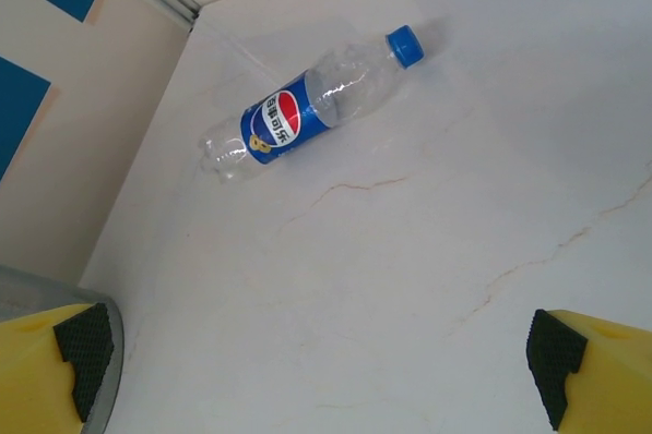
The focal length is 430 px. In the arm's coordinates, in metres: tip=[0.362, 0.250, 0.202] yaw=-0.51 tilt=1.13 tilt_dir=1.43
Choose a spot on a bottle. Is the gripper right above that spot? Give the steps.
Bottle: at (355, 76)
Spot straight below the gripper: (537, 386)
Offset right in the image ≈ -0.076 m
Offset up in the image ≈ 0.230 m
Image right, in the arm's axes = (cos(yaw), sin(yaw)) = (cos(-0.51), sin(-0.51)) = (0.873, -0.488)
Image up, in the arm's axes = (-sin(yaw), cos(yaw)) = (0.488, 0.873)
Move = offset right × image right + offset up × image up = -0.076 × (0.873, -0.488) + 0.230 × (0.488, 0.873) = (0.046, 0.238) m
New position = tip + move = (0.362, 0.250) + (0.046, 0.238) = (0.408, 0.488) m
Distance to move = √(0.046² + 0.238²) = 0.242 m
Lined up (within 0.02 m)? 0.242 ≥ 0.02, so no
